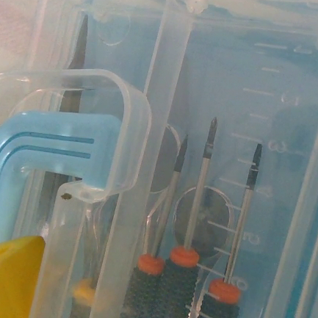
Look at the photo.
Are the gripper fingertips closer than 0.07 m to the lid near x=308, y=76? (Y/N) N.
